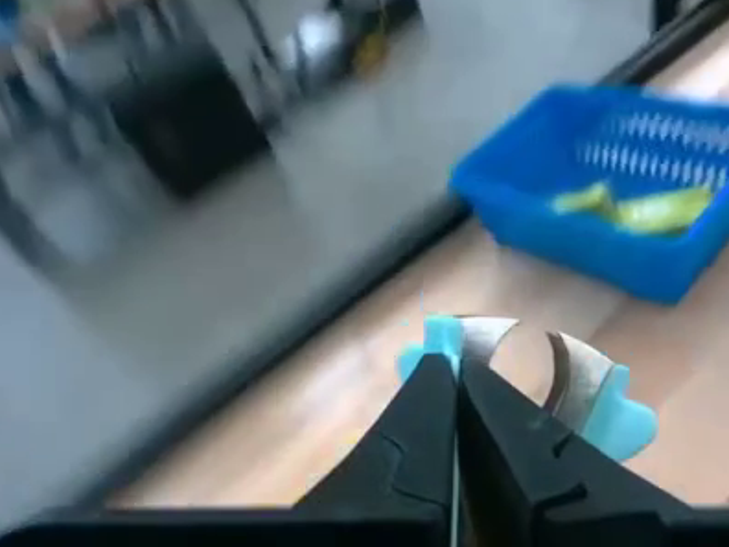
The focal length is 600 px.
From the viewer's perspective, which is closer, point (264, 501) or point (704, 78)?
point (264, 501)

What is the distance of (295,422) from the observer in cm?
35.0

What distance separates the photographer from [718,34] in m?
0.49

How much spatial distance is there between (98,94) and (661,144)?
2654 mm

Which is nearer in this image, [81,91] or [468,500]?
[468,500]

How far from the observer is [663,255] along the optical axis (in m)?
0.28

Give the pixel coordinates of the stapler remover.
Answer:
(615,426)

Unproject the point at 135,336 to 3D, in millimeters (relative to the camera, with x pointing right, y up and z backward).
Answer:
(-796, -219, -2119)

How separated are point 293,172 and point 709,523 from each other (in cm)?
264.2

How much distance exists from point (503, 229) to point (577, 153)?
8.7 cm

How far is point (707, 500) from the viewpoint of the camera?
0.23m

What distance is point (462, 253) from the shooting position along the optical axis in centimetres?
40.8

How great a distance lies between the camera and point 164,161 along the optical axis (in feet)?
8.14

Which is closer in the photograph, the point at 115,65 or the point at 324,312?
the point at 324,312

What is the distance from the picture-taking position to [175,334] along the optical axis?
2.04 m

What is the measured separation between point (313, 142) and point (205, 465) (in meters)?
2.51

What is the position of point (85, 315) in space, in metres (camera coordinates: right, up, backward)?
(-1.066, -0.163, -2.339)

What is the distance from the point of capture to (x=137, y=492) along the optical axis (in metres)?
0.36
